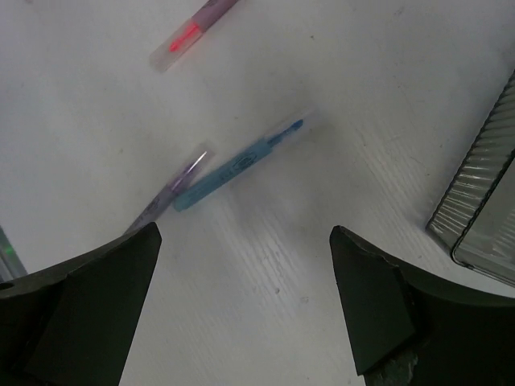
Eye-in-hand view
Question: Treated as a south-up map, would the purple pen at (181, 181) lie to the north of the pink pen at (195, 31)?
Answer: yes

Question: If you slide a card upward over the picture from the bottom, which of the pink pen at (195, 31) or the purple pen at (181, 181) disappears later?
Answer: the pink pen

